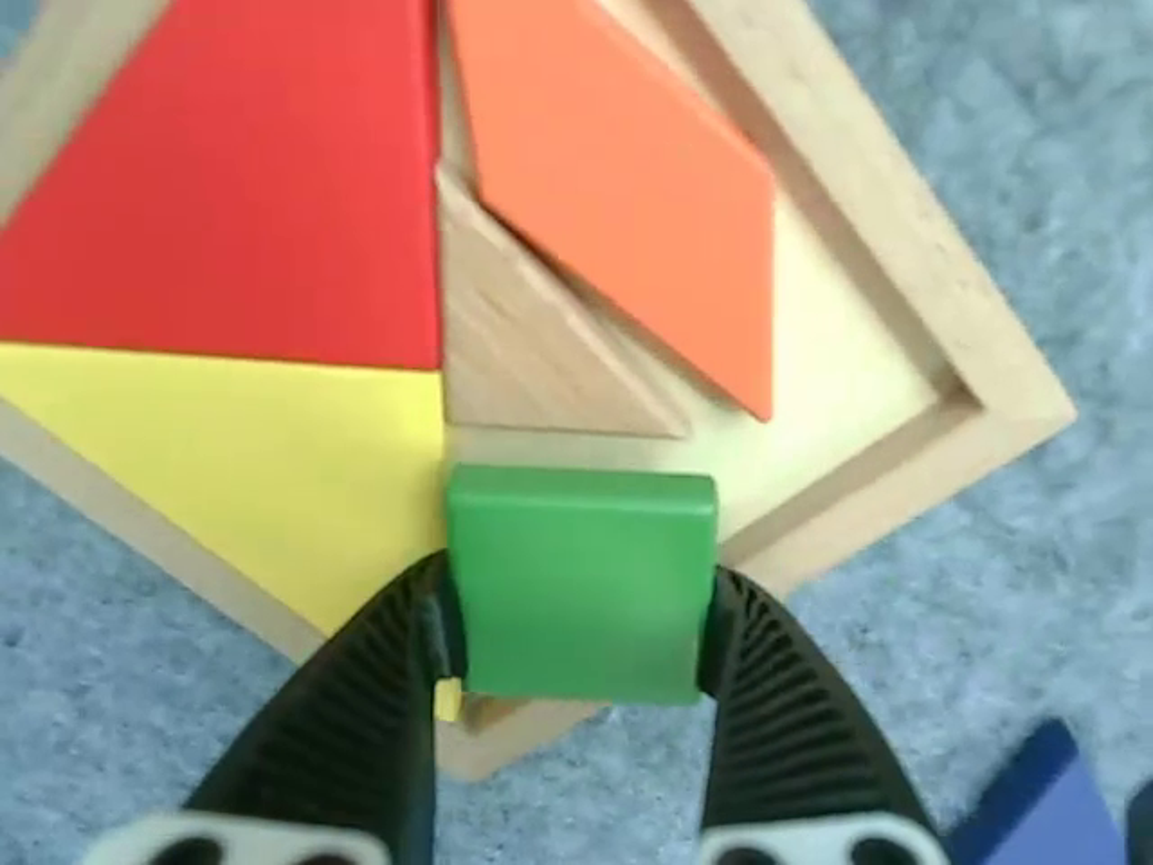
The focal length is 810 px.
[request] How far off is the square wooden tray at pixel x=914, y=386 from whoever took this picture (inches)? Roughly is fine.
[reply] 5 in.
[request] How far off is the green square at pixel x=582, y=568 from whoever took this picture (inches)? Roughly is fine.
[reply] 4 in.
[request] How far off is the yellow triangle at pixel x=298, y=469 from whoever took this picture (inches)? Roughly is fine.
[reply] 5 in.
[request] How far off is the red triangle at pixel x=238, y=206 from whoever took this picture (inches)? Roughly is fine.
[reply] 4 in.
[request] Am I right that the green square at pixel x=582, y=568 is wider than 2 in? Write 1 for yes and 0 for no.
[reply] 0
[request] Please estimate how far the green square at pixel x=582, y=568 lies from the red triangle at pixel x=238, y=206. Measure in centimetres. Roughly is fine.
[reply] 6 cm.
